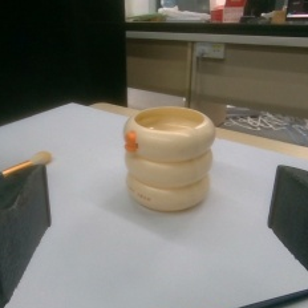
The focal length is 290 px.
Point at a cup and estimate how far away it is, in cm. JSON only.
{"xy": [170, 159], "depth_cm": 29.9}
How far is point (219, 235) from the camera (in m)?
0.302
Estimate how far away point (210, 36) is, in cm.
155.3
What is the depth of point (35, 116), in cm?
64.5
